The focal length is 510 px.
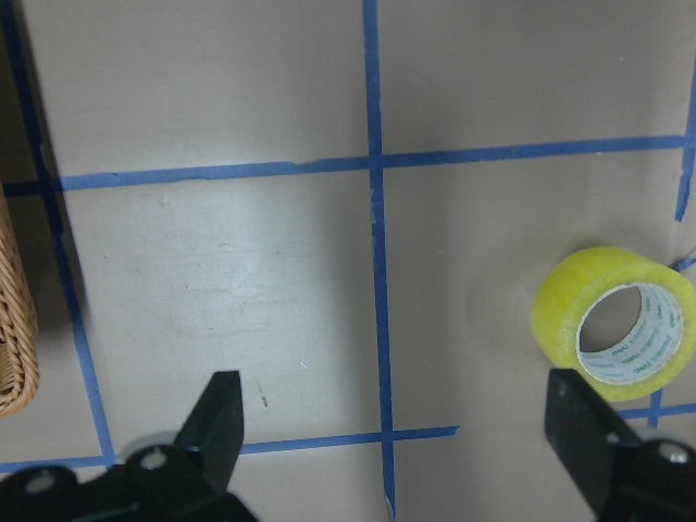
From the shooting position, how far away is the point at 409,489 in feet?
1.51

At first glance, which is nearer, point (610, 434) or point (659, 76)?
point (610, 434)

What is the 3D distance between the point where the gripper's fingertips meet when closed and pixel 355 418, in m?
0.29

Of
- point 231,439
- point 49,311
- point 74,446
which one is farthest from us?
point 74,446

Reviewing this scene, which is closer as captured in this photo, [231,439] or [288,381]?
[231,439]

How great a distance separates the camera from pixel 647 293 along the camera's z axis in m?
0.41

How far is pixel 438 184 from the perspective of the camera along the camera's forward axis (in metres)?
0.38

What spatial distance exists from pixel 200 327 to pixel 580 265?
0.971ft

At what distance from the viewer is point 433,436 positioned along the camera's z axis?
444 mm

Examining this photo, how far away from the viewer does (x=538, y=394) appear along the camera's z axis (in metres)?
0.44

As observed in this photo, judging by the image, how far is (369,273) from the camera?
39.5cm

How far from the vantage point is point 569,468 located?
0.13 m

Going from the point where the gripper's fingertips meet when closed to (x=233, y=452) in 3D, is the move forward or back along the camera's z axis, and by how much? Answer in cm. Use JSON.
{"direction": "back", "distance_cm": 2.5}

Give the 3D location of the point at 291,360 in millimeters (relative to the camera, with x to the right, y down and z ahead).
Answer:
(-53, 82, 414)

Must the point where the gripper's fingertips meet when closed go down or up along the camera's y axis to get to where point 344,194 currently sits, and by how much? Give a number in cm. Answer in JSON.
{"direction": "up", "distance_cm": 8.7}

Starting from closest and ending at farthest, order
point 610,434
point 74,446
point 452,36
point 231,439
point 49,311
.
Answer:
point 610,434 → point 231,439 → point 452,36 → point 49,311 → point 74,446

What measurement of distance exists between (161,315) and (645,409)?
423mm

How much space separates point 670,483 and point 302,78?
1.052ft

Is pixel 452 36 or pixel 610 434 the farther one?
pixel 452 36

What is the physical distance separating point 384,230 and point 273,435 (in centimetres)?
20.1

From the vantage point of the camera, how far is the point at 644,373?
39.4 cm

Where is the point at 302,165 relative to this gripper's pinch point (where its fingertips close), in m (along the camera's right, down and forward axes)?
(-0.050, -0.106, 0.208)

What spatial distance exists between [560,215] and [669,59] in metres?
0.13

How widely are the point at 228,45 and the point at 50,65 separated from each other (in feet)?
0.39

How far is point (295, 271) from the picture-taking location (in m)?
0.39

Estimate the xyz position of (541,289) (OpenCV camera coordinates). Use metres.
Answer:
(0.147, 0.024, 0.407)

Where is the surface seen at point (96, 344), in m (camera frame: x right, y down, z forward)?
(-0.204, 0.067, 0.398)
